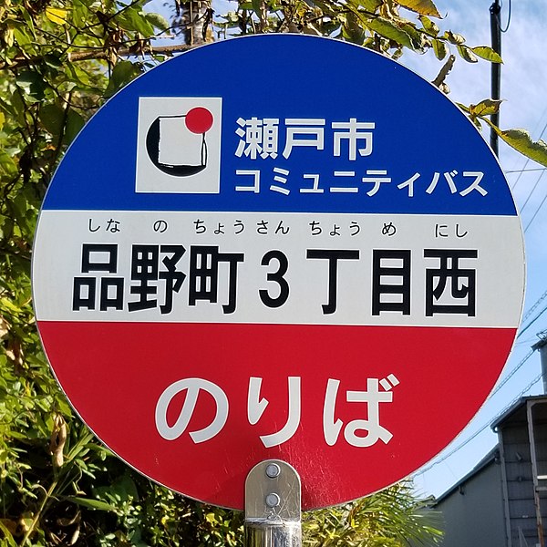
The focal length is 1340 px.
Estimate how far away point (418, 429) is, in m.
1.02
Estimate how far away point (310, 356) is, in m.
1.03
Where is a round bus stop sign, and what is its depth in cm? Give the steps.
Location: (277, 268)
Endpoints: (36, 286), (521, 250)
Span in pixels = √((521 − 36)² + (286 − 250)²) = 486 px
True span ≈ 37.5 cm
Depth = focal length × true span / span in pixels = 1340 × 37.5 / 486 = 103.4 cm
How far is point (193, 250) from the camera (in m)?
1.04
